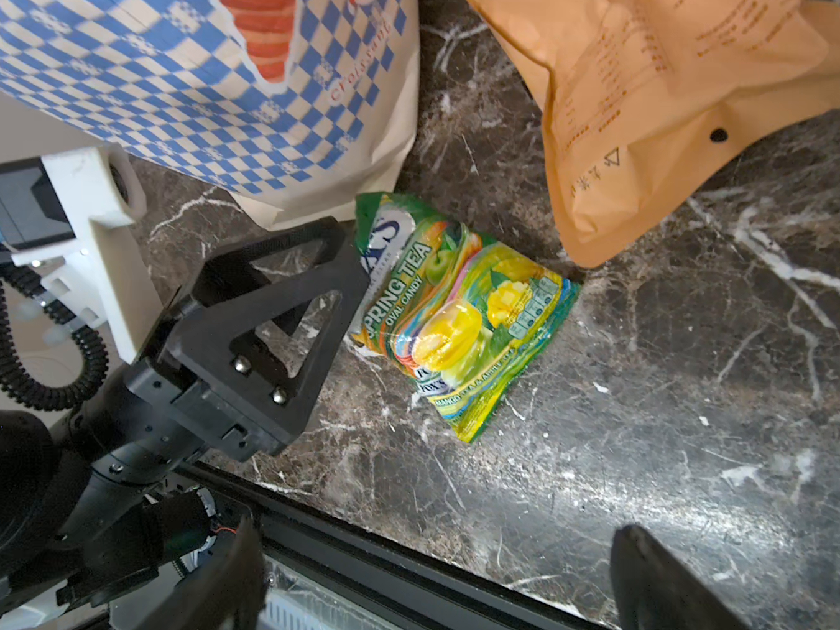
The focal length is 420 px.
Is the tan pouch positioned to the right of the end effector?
yep
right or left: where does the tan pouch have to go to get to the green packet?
left
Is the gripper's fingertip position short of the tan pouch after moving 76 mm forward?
yep
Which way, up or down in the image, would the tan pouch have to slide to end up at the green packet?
down
